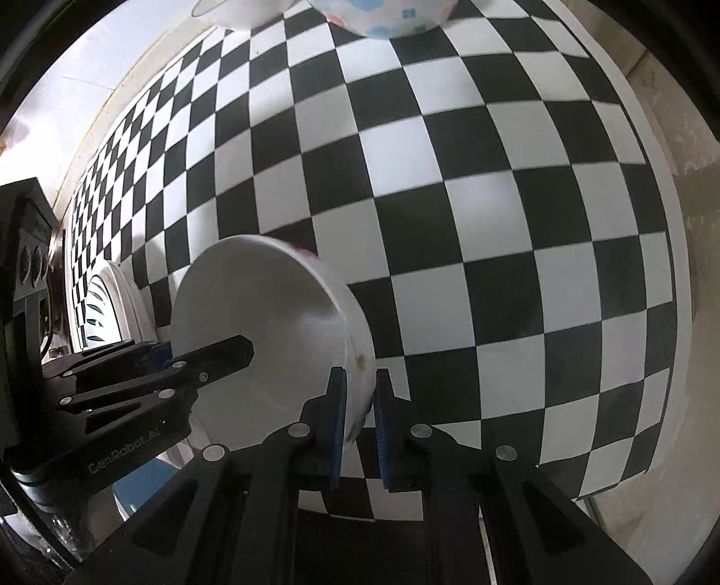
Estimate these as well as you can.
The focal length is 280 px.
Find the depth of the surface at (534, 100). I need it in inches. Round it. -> 5in, roughly.
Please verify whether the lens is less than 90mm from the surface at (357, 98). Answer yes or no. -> No
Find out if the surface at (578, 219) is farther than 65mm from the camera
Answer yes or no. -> Yes
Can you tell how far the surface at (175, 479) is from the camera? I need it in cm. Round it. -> Maybe 5cm.
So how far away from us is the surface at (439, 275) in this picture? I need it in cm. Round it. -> Estimated at 16cm.
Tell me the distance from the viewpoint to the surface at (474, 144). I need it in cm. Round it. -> Maybe 14cm.
